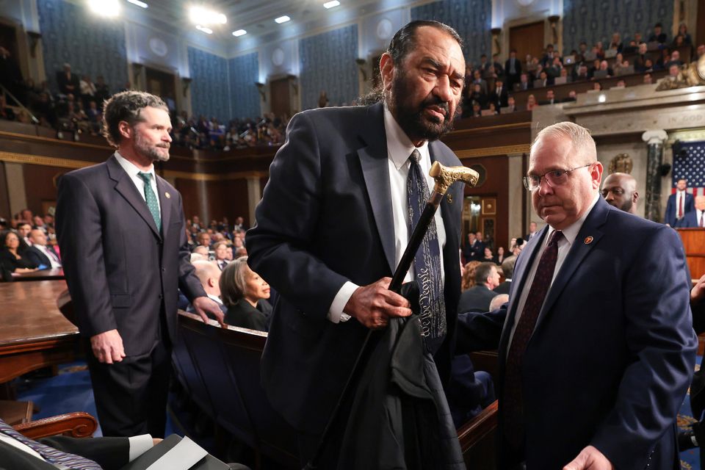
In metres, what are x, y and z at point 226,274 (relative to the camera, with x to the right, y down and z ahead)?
(-0.81, 0.25, 2.73)

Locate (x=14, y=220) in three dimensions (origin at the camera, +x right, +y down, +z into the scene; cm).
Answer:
(-744, -31, 928)

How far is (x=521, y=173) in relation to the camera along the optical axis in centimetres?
1062

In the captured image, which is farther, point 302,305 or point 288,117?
point 288,117

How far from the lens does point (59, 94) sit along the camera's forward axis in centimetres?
1309

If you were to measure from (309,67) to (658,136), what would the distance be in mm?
13082

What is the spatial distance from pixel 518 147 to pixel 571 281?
10.3 metres

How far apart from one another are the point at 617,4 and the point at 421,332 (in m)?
15.7

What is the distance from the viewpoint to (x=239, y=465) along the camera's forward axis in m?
1.09

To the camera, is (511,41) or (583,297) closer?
(583,297)

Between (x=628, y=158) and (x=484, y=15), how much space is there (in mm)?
7659

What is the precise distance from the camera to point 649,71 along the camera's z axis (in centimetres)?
980

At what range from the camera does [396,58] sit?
116cm

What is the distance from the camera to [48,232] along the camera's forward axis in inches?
345

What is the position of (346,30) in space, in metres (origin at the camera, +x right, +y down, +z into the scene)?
(-0.25, -8.13, 16.78)

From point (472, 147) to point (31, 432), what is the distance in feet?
36.9

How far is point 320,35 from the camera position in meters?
17.4

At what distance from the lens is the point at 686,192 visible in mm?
8836

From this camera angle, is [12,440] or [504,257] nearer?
[12,440]

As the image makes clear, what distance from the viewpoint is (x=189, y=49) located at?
18047 millimetres

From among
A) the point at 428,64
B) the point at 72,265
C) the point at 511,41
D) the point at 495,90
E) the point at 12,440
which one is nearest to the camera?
the point at 12,440

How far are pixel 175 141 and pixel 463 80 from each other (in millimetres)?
15262

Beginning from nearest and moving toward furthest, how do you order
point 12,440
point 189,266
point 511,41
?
point 12,440 < point 189,266 < point 511,41
